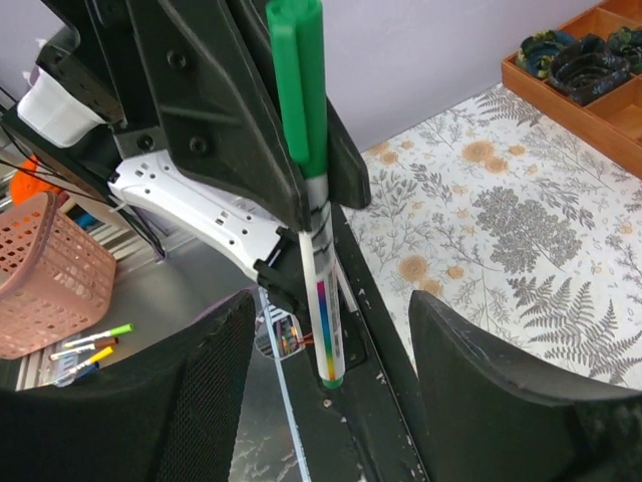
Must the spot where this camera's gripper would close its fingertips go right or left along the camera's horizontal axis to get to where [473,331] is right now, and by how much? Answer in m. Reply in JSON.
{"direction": "right", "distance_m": 0.032}

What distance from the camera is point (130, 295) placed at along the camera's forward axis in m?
0.764

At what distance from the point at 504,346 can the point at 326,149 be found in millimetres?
64

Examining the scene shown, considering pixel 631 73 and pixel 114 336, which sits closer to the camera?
pixel 631 73

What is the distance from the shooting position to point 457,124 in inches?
27.72

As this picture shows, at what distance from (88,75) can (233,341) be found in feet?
0.723

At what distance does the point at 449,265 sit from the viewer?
0.564 metres

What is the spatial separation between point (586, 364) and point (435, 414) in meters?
0.419

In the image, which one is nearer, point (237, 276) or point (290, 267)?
point (290, 267)

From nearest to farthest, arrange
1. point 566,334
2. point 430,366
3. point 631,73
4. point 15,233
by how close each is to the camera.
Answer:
point 430,366, point 566,334, point 631,73, point 15,233

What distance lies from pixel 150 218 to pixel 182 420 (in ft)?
2.538

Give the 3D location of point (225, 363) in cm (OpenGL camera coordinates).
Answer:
(-2.3, -3.0, -10.7)

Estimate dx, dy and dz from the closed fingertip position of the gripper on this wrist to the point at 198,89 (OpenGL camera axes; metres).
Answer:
(-0.047, 0.072, -0.003)

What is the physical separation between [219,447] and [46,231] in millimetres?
670

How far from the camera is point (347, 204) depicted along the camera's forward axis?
4.65 inches

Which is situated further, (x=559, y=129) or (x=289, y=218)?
(x=559, y=129)

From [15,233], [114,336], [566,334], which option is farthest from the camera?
[15,233]

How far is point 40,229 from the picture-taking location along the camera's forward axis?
65.3 centimetres

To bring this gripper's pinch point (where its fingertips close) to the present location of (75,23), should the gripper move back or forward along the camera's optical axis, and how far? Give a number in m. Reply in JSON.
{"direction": "forward", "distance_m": 0.079}

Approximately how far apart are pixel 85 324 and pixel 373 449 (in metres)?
0.537

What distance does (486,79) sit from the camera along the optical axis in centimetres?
76.3

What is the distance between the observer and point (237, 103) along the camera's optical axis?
0.120 meters

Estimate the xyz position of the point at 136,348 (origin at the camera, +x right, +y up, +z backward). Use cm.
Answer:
(-28.9, -17.0, -68.7)

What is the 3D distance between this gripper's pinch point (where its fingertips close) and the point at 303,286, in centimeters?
33.1

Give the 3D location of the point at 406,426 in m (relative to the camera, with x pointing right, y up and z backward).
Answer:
(0.095, -0.204, -0.471)

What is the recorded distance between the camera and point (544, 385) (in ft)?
0.223

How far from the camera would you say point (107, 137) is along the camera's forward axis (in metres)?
0.477
